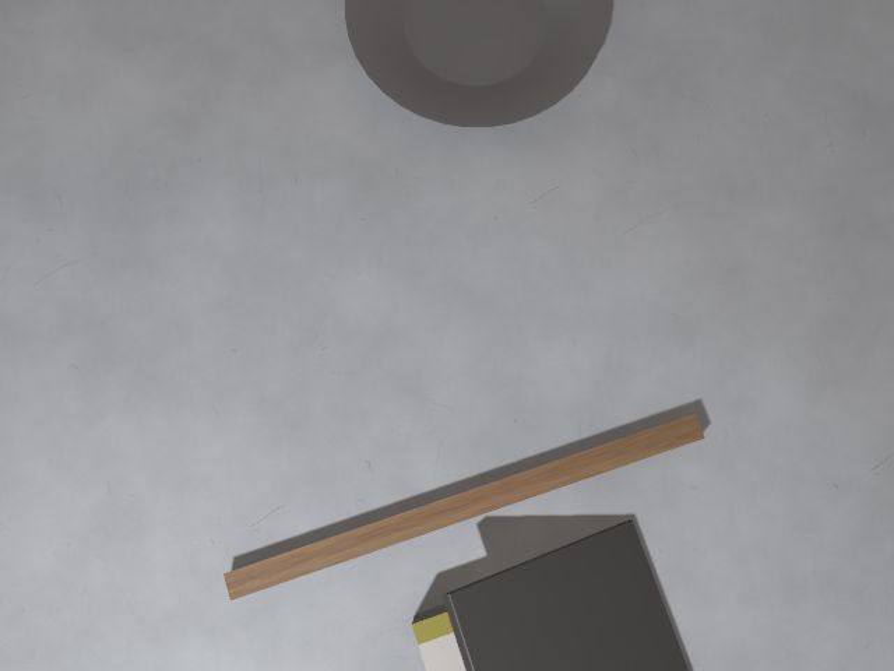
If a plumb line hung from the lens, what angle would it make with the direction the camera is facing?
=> 12°
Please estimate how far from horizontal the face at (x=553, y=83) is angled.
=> 23°
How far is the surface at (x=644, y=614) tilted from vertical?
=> 59°
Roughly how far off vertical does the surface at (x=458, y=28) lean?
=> 90°
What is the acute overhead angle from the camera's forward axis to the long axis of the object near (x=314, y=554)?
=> 70°
